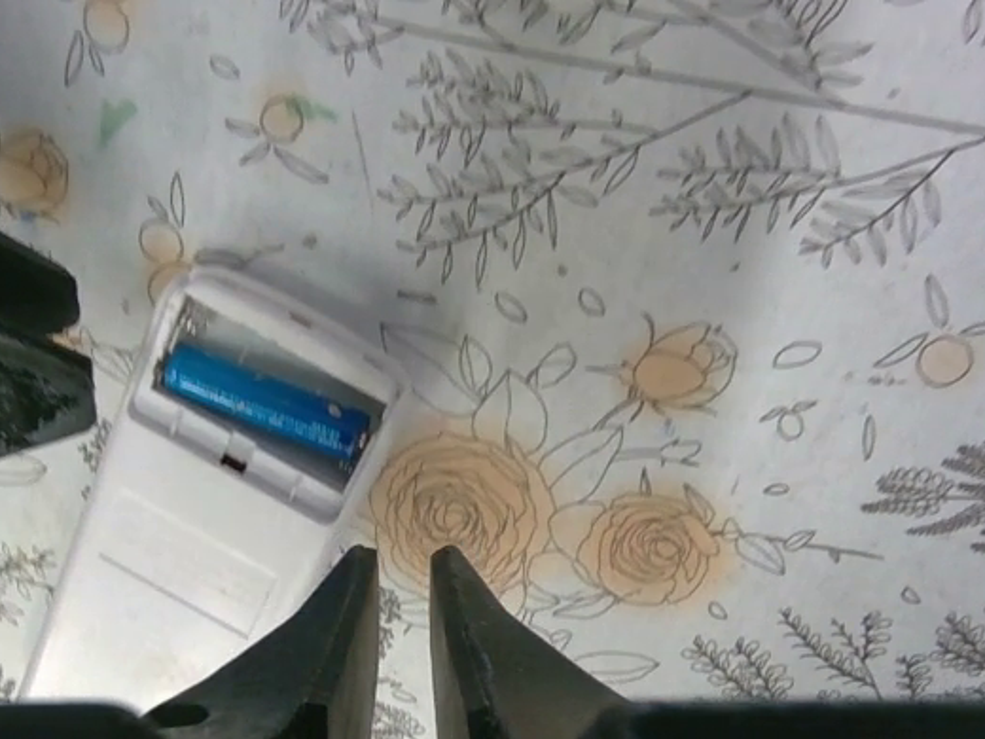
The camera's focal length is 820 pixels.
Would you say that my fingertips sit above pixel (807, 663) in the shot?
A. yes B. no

A

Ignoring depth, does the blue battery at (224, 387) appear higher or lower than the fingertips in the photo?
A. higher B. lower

A

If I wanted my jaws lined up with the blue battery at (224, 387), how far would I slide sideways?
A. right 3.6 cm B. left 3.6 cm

B

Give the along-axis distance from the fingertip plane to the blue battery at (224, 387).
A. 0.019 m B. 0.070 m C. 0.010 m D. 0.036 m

D

